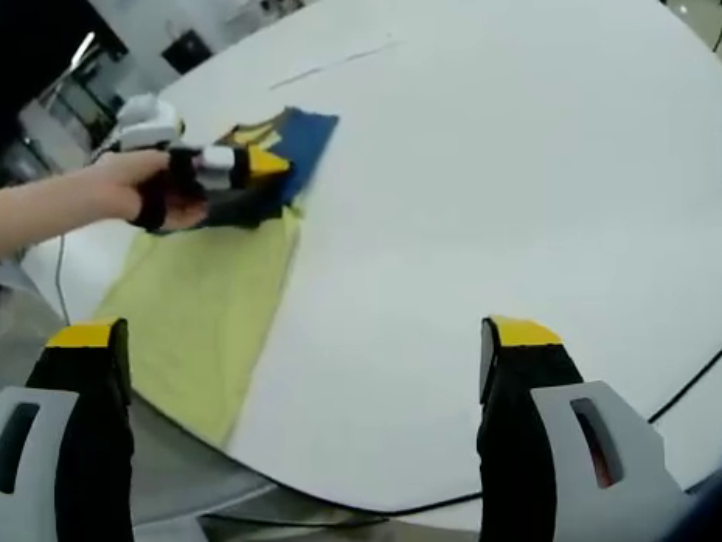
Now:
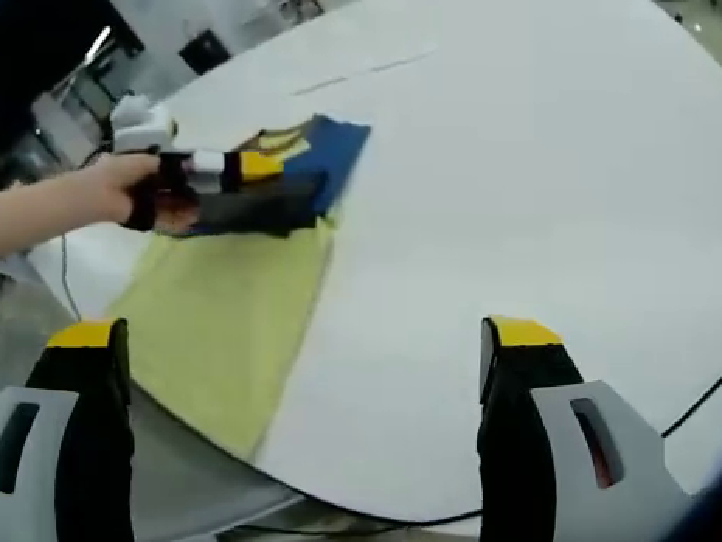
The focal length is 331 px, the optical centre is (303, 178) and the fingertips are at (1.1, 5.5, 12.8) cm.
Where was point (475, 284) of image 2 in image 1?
[443, 270]
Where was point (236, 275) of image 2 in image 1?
[211, 268]
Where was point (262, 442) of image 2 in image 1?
[233, 430]
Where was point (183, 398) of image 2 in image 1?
[163, 390]
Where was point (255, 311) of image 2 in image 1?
[227, 303]
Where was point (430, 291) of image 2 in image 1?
[395, 277]
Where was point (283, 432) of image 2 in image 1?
[252, 420]
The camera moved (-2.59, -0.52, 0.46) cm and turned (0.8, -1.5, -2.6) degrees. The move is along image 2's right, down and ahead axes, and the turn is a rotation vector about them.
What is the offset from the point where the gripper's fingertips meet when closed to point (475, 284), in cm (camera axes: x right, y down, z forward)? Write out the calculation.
In image 1: (443, 270)
Lens distortion: too large to triangulate
Depth by eye ≈ 20.5 cm
Right of the camera ≈ 12.4 cm
Down from the camera ≈ 7.7 cm
From the fingertips = (right, down, depth) - fingertips = (12.4, 7.7, 20.5) - (1.1, 5.5, 12.8) = (11.3, 2.2, 7.7) cm
Between the fingers? no
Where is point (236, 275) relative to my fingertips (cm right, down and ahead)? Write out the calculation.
In image 1: (211, 268)
Lens distortion: too large to triangulate
Depth by eye ≈ 35.1 cm
Right of the camera ≈ -7.4 cm
Down from the camera ≈ 10.8 cm
From the fingertips = (right, down, depth) - fingertips = (-7.4, 10.8, 35.1) - (1.1, 5.5, 12.8) = (-8.5, 5.3, 22.3) cm
Between the fingers? no
